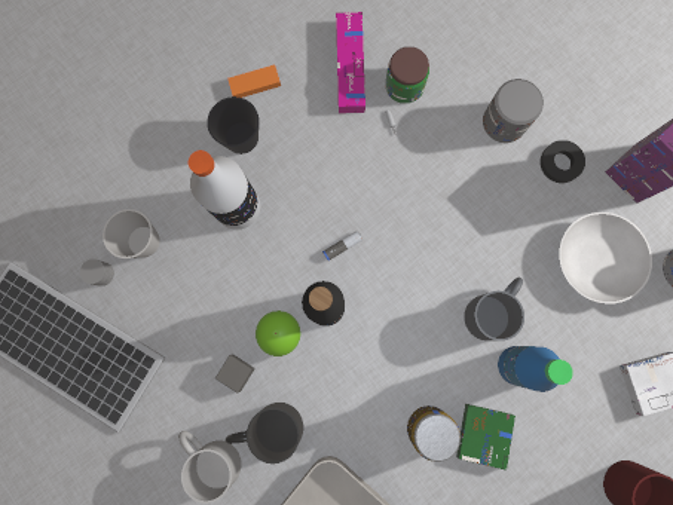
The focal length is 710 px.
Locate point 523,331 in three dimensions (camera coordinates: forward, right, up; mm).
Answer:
(1131, 294, -123)

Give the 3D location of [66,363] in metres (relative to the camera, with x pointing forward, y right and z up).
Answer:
(1.123, -0.424, -0.172)

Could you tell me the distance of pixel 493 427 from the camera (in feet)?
3.569

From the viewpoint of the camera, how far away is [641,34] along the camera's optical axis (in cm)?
118.7

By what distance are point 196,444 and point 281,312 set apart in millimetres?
234

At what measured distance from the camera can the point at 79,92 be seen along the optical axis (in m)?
1.191

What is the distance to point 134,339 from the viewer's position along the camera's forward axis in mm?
1127

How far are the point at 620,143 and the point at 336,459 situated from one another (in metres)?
0.684

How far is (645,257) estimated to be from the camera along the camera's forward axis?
111.0cm

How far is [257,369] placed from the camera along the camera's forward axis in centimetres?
113.1

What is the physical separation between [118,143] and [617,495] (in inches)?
37.10

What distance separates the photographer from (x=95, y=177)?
1.173 meters

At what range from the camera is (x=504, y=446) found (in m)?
1.084

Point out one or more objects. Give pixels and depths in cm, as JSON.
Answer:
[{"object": "box", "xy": [351, 63], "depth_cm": 115.1}, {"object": "mug", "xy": [649, 498], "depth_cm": 109.3}]
